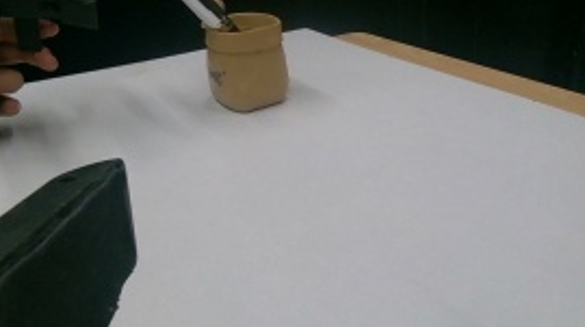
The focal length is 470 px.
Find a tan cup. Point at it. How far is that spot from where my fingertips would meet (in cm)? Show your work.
Where the fingertips would meet: pixel (357, 170), depth ~ 11.2 cm
Tan cup: pixel (245, 53), depth ~ 42.0 cm
Forward = object depth - fingertip depth = 42.0 - 11.2 = 30.8 cm
Right of the fingertips ~ -7.5 cm
Down from the fingertips ~ -8.6 cm
Straight-line distance = sqrt(forward**2 + right**2 + down**2) = sqrt(30.8**2 + (-7.5)**2 + (-8.6)**2) = 32.8 cm
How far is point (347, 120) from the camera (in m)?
0.42
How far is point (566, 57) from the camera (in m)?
1.56
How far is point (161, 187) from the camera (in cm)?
33.0
